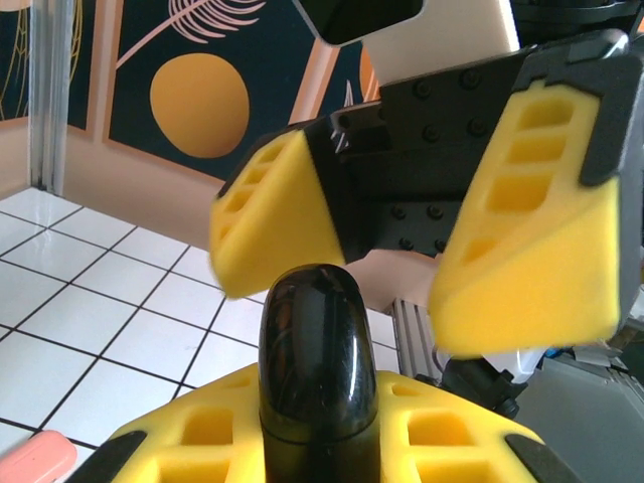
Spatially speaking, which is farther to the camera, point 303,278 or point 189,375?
point 189,375

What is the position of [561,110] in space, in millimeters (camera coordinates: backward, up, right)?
(-87, 30, 54)

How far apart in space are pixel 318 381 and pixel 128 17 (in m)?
0.762

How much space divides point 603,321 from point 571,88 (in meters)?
0.051

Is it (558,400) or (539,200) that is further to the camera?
(558,400)

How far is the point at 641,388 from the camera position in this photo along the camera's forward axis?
2.828ft

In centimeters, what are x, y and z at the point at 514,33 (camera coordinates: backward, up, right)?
(-12.9, 6.9, 6.4)

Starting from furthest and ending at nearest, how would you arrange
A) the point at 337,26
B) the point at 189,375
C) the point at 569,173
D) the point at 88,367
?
the point at 189,375 > the point at 88,367 > the point at 337,26 > the point at 569,173

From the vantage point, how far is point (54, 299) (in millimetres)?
510

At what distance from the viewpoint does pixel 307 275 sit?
0.074 m

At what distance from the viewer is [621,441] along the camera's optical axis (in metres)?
0.679

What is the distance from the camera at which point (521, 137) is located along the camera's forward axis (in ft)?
0.280

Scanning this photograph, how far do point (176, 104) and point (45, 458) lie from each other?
55.6 centimetres

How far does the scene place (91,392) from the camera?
422 millimetres

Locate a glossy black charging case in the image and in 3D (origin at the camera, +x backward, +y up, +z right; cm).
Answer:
(317, 363), at (-6.2, -1.9, 0.0)

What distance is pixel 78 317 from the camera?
50.0 cm

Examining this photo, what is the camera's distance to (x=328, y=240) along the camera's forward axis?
156mm

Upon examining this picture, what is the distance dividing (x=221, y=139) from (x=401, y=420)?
70.8 centimetres
